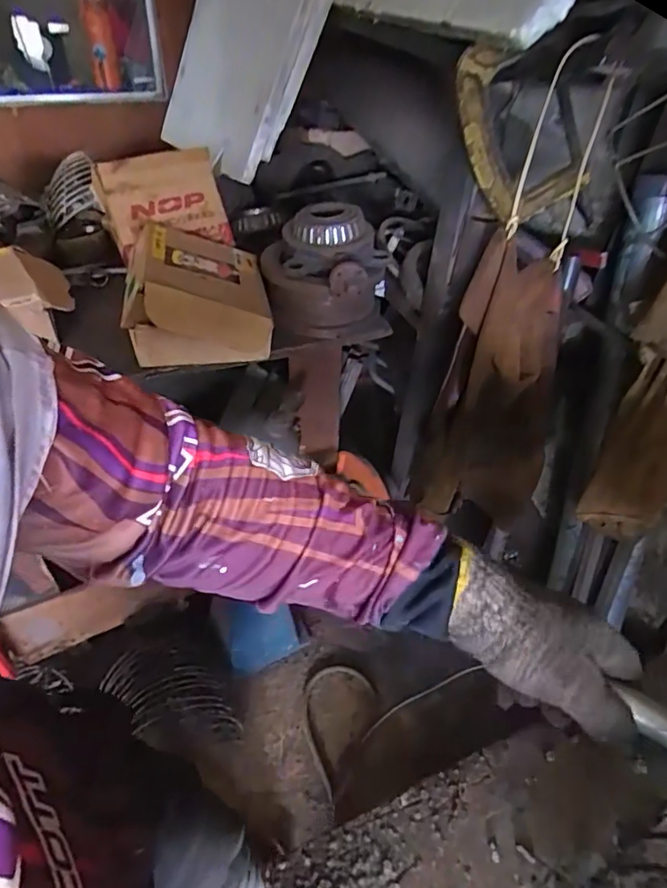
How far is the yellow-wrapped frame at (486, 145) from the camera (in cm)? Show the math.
Edges: (482, 43), (522, 221)
Actual size ~ 25.1 cm
Apparent size = sqrt((522 - 482)**2 + (221 - 43)**2) = 182 px
Focal length ~ 540 px
Distance = focal length * actual size / apparent size = 540 * 25.1 / 182 = 74.5 cm
